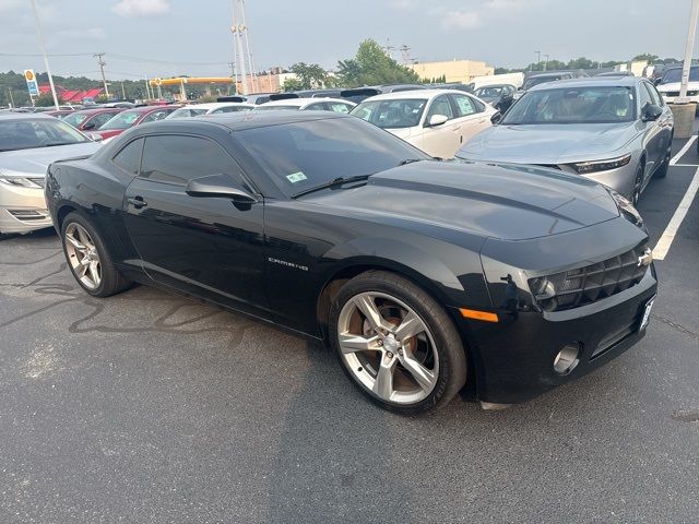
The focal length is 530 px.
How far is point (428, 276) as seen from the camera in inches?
95.4

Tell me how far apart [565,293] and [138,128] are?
3423 millimetres

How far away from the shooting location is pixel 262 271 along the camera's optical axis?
3.11m

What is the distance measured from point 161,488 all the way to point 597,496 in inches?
73.8

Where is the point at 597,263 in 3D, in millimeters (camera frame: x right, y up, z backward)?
(1158, -8, -2477)

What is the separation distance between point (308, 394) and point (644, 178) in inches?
195

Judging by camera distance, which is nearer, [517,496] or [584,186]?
[517,496]

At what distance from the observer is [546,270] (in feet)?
7.61

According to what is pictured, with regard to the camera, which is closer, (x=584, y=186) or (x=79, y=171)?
(x=584, y=186)

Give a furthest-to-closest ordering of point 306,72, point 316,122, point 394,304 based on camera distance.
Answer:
point 306,72
point 316,122
point 394,304

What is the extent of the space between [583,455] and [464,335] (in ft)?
2.51

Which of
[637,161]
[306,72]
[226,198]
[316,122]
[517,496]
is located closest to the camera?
[517,496]

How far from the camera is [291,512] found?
2207mm

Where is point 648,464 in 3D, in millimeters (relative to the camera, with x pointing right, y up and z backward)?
(1307, -886, -2324)

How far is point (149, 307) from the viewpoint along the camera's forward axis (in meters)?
4.44

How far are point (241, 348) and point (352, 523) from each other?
5.64 feet

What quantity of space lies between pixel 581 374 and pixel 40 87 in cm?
8697

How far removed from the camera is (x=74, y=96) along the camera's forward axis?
213 ft

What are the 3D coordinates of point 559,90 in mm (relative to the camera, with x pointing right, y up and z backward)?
(2708, 2216, -6844)

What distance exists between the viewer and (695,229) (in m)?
5.59

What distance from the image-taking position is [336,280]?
2.87m

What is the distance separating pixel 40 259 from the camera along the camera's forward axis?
6.09 m

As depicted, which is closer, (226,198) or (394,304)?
(394,304)
